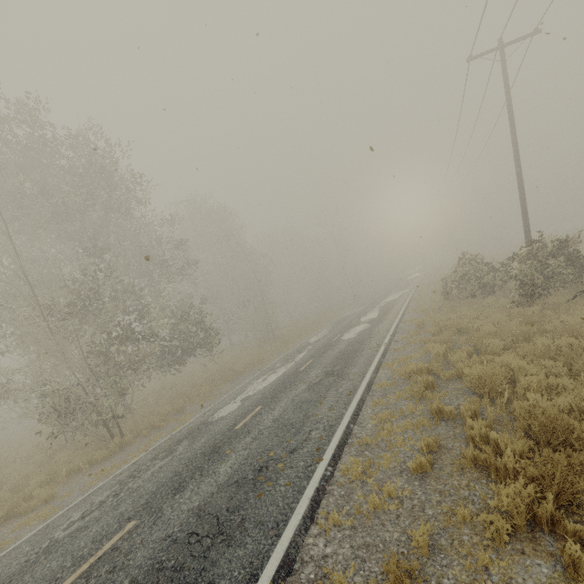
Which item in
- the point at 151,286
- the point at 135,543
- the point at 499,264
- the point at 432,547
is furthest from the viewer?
the point at 151,286

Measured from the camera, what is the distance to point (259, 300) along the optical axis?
91.7ft

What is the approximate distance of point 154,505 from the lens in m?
6.38

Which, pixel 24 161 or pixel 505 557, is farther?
pixel 24 161

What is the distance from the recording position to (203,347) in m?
18.4

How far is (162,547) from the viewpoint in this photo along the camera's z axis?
5.00 metres

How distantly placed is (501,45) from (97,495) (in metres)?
23.8

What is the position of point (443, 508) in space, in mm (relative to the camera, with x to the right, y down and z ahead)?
(2190, 3143, 4234)

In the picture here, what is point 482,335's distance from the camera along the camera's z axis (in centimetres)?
962

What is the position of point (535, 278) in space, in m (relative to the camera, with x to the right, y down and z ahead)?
(9.95, -0.54, 11.95)

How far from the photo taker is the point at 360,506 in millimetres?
4801

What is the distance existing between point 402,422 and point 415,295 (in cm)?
2359

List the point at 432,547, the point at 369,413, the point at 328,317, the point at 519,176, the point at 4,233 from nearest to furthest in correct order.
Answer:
the point at 432,547 < the point at 369,413 < the point at 4,233 < the point at 519,176 < the point at 328,317

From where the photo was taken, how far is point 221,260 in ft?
105

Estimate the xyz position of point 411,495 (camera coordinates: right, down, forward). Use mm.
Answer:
(1921, 3266, 4676)

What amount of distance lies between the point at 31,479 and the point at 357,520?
45.0 feet

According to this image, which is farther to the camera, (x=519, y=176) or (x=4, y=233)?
(x=519, y=176)

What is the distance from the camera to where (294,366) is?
14.8m

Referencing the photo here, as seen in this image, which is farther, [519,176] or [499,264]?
[499,264]

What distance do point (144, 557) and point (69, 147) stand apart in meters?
17.0

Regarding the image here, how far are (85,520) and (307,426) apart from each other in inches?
220

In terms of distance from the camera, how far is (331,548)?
4207mm

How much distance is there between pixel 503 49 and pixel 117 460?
2448 cm
